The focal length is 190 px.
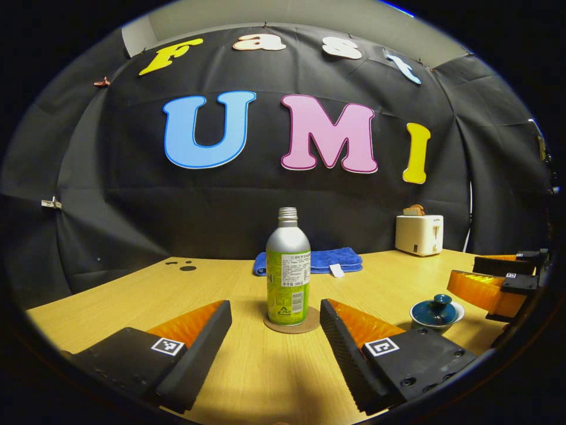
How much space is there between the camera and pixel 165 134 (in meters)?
0.51

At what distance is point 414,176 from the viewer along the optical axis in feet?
2.18

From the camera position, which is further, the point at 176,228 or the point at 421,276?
the point at 176,228

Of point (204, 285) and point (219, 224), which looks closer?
point (204, 285)

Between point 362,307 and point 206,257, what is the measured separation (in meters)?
0.57

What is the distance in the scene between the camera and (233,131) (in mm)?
545

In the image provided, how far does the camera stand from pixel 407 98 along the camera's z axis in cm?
57.6

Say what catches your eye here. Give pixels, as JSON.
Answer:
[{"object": "water bottle", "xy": [288, 277]}]

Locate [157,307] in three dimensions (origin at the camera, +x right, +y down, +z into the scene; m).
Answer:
(-0.250, 0.214, 0.268)

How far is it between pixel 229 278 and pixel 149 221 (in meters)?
0.39

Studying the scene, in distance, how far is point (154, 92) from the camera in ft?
1.52

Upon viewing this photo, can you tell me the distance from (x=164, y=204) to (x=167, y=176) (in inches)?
4.46

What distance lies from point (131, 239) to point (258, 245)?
50.9 centimetres

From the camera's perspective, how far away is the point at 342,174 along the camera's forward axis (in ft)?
2.06

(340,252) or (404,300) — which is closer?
(404,300)

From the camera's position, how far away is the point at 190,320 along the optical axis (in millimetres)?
96

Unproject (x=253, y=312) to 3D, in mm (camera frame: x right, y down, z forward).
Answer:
(-53, 209, 300)

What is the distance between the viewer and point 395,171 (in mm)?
649
